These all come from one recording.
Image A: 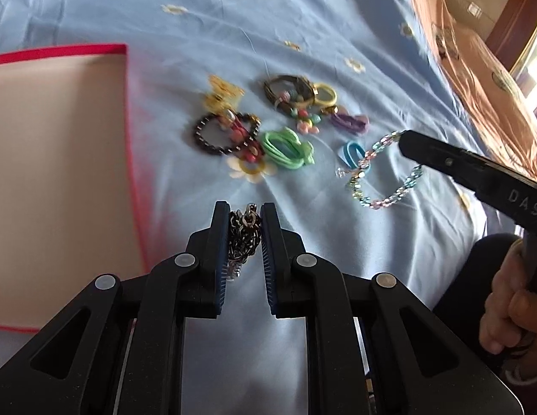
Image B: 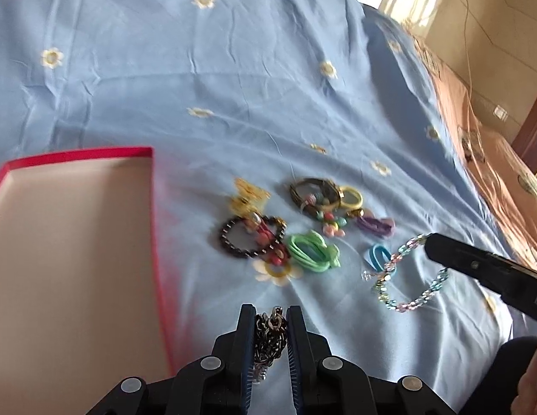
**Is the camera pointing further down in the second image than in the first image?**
no

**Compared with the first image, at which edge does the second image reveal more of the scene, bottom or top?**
top

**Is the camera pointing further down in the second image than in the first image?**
no

